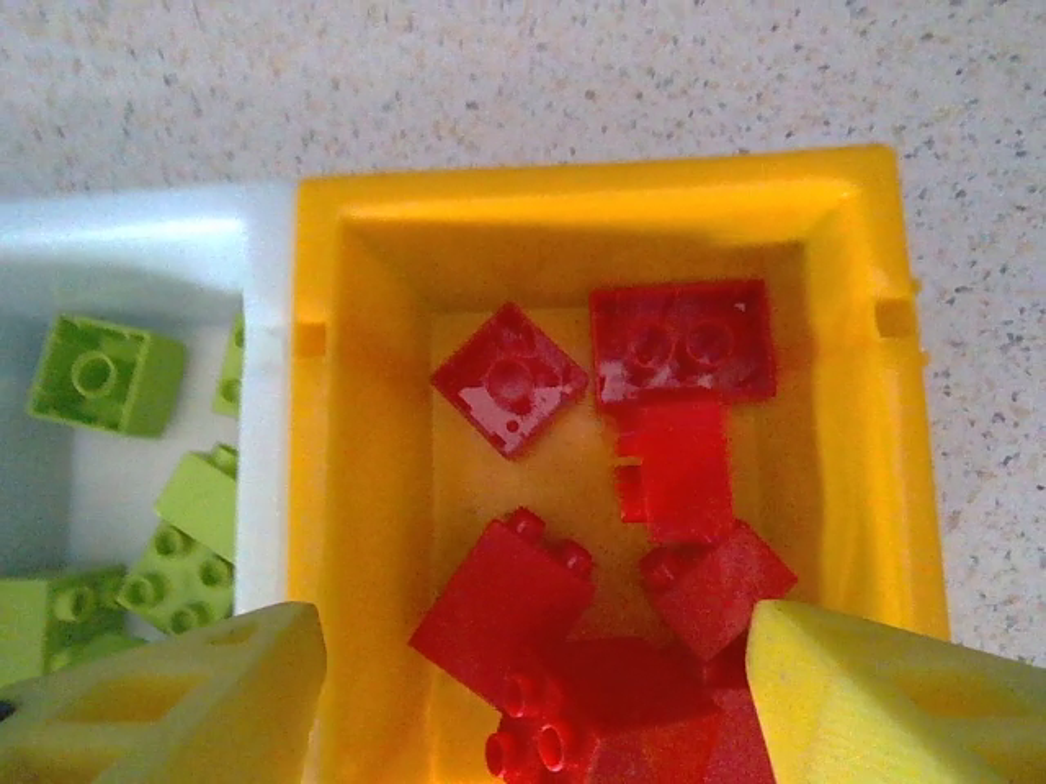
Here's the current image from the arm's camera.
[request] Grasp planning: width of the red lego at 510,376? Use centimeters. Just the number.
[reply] 3.1
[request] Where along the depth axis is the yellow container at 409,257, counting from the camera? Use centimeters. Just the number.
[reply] 14.7
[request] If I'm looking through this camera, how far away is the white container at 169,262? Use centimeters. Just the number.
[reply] 15.2
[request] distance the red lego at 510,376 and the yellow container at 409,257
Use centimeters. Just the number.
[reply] 4.6
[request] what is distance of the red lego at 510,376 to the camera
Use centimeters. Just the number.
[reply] 17.6
